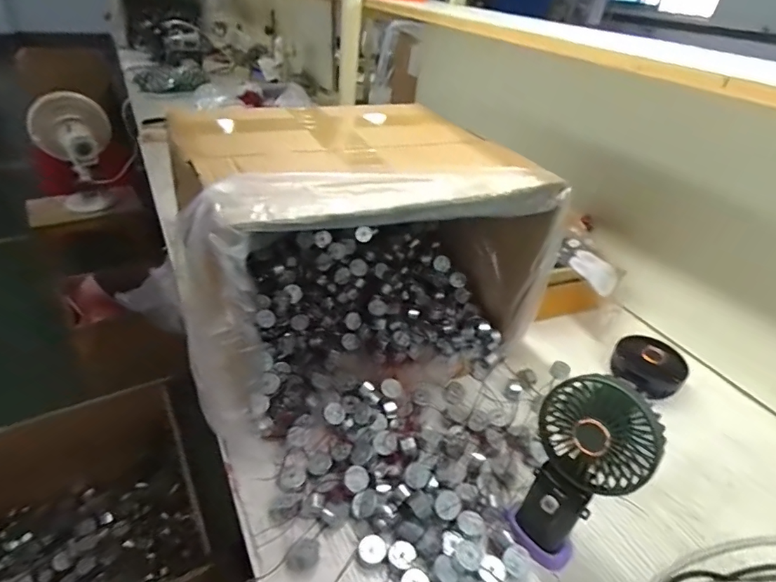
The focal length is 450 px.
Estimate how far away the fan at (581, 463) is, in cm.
37.7
